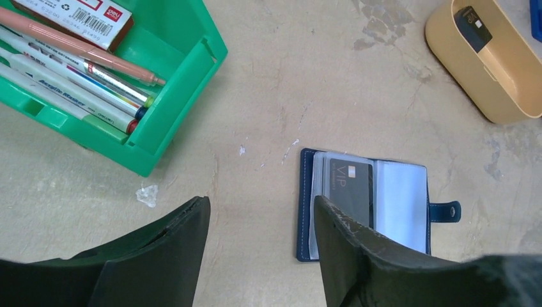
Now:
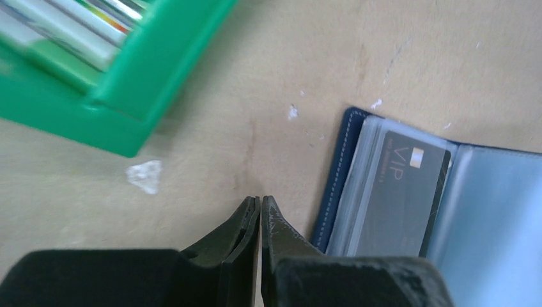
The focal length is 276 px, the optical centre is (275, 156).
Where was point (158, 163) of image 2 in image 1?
[156, 186]
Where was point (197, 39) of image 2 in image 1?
[183, 110]
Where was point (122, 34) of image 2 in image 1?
[137, 110]
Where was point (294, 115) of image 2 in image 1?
[243, 151]
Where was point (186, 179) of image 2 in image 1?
[174, 196]
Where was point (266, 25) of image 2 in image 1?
[222, 99]
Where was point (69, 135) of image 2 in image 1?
[119, 160]
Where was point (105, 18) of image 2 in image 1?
[127, 101]
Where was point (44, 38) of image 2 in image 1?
[90, 114]
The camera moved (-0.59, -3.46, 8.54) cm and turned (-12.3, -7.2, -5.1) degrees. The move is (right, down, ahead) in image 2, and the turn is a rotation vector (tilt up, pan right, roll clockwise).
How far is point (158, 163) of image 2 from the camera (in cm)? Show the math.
Same point in image 1: (156, 186)
Lens distortion: small
Without the rotation = (156, 186) rotated by (12.3, 7.2, 5.1) degrees = (195, 118)
Parallax in y = 118 - 163 = -45 px
Pixels from centre = 118 - 156 = -38 px
Depth = (focal length * move down - pixels from centre * move ahead) / parallax = (276 * (-3.46) - (-38) * 8.54) / (-45) = (-954.96 - (-324.52)) / (-45) = -630.44 / (-45) = 14.0 cm
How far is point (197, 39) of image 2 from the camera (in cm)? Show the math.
Same point in image 1: (183, 110)
Lens distortion: small
Without the rotation = (183, 110) rotated by (12.3, 7.2, 5.1) degrees = (223, 42)
Parallax in x = 223 - 197 = 26 px
Pixels from centre = 223 - 275 = -52 px
Depth = (focal length * move right - pixels from centre * move ahead) / parallax = (276 * (-0.59) - (-52) * 8.54) / 26 = (-162.84 - (-444.08)) / 26 = 281.24 / 26 = 10.8 cm
